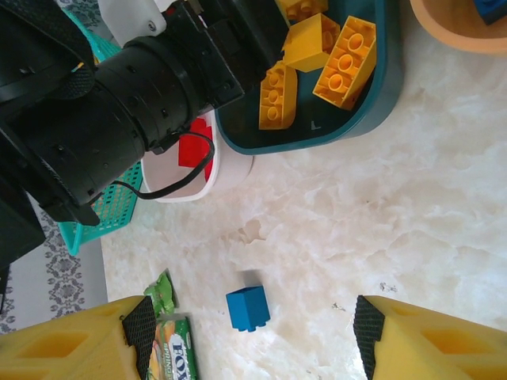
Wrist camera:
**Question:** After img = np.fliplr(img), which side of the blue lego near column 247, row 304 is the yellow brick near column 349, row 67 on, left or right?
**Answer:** Left.

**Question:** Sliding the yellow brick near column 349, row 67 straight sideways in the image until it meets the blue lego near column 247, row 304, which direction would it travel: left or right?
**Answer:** Left.

